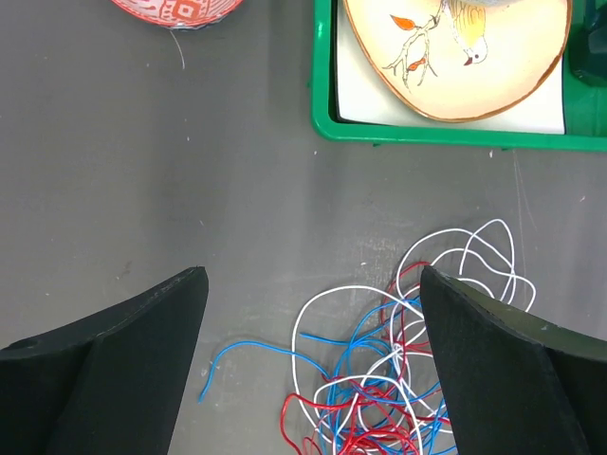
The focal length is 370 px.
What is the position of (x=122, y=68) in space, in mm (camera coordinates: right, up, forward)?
(-145, 124, 286)

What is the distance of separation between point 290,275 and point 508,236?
0.21 metres

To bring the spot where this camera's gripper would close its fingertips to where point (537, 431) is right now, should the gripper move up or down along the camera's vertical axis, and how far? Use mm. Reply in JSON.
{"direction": "down", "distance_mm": 21}

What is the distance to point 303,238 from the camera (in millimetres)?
322

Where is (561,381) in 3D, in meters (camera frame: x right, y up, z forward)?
(0.044, -0.027, 0.064)

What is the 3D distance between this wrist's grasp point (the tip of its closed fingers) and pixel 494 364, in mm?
77

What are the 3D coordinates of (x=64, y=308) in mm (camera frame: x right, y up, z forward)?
(-194, -64, 292)

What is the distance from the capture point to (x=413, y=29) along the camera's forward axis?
0.983ft

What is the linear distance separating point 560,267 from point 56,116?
18.61 inches

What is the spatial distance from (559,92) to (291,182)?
9.98 inches

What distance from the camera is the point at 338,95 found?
291 mm

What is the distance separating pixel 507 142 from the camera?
0.918 ft

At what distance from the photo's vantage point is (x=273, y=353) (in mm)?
325

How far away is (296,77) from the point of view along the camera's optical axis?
0.31 metres

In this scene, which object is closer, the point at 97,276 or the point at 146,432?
the point at 146,432

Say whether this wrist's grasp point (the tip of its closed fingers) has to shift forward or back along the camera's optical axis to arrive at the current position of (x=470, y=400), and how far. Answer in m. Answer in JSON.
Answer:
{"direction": "back", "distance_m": 0.049}

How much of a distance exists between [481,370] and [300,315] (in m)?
0.24

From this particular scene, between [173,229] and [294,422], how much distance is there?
20.2 centimetres

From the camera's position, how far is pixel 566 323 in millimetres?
376

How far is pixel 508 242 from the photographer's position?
35.7cm

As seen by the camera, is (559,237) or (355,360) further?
(559,237)

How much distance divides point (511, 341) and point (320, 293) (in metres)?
0.25

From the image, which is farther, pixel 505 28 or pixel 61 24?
pixel 505 28

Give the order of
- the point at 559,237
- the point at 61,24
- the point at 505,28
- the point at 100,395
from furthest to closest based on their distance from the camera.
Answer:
the point at 559,237 > the point at 505,28 > the point at 61,24 > the point at 100,395

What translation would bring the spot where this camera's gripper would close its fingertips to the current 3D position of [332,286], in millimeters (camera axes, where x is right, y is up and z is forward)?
(20, -33, 180)

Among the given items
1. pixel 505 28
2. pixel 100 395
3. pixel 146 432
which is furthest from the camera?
pixel 505 28

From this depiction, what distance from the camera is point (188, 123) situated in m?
0.30
